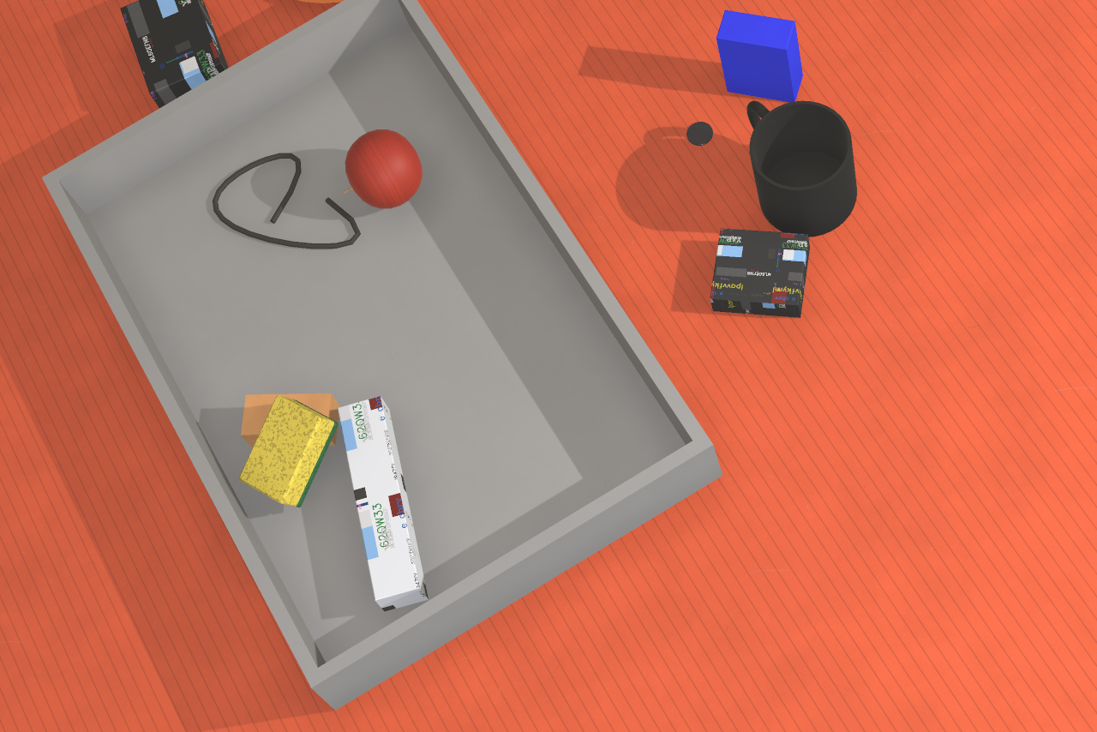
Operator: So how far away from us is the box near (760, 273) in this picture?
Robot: 1.95 meters
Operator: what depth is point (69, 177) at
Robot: 2.08 meters
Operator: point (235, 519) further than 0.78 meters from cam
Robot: Yes
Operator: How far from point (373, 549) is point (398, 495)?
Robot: 0.05 meters
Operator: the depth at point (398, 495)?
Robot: 1.91 meters
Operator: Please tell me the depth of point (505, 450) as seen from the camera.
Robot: 1.95 meters
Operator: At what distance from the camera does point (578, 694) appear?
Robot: 1.85 meters
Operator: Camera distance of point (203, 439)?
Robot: 1.99 meters
